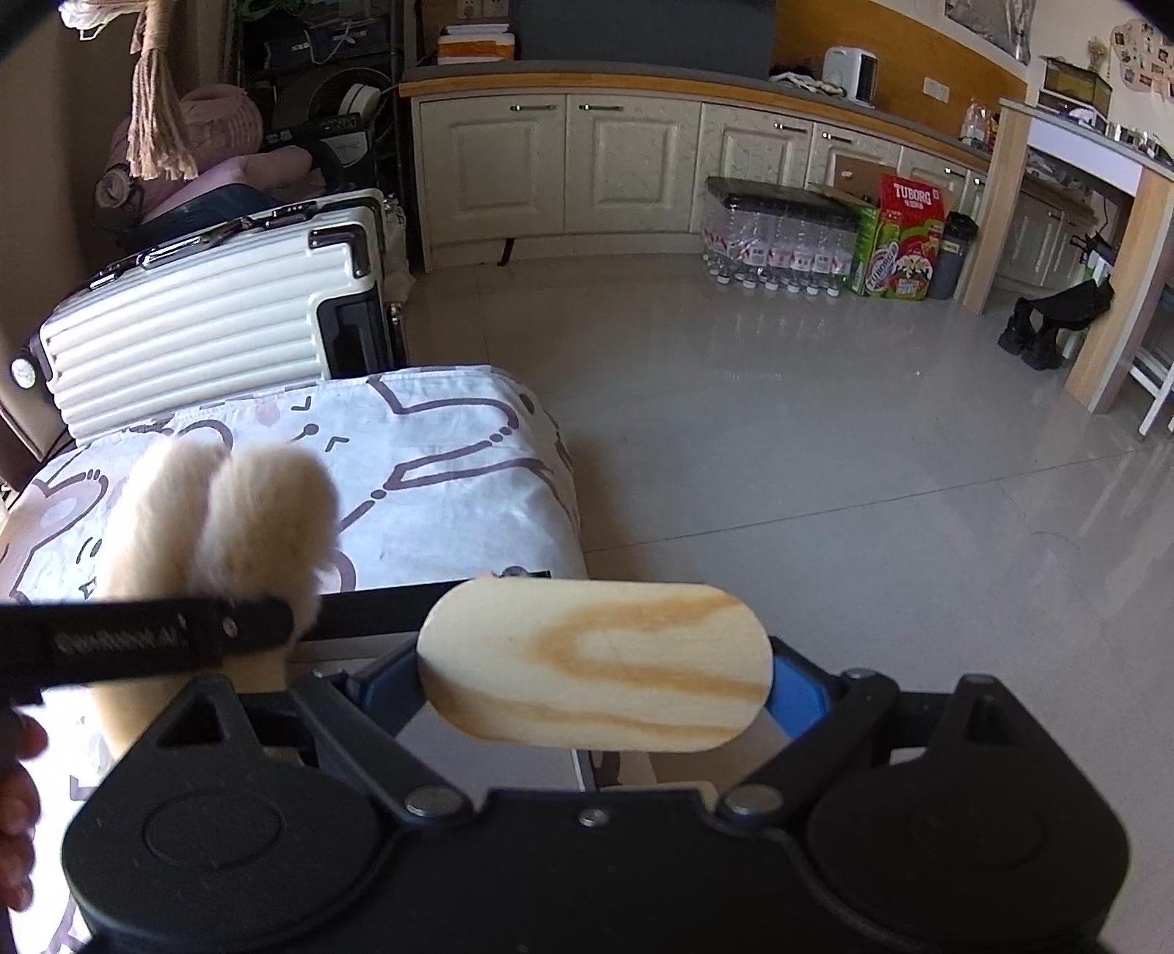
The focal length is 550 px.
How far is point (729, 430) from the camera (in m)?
0.821
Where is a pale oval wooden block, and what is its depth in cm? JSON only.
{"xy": [569, 664], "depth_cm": 11.5}
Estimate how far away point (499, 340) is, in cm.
101.2
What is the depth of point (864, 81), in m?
1.223
